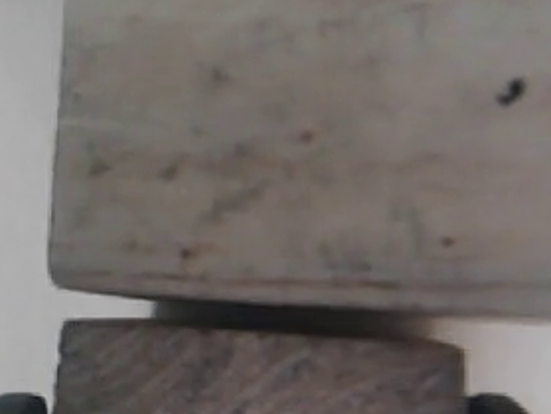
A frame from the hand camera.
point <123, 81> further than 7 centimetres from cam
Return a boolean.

True

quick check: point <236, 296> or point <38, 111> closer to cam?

I'd say point <236, 296>.

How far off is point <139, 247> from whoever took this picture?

Its depth is about 10.6 centimetres.

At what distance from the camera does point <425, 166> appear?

The camera is 10.5 centimetres from point <425, 166>.

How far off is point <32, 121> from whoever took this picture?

I'd estimate 17.4 centimetres.

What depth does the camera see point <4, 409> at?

Point <4, 409> sits about 10.5 centimetres away.

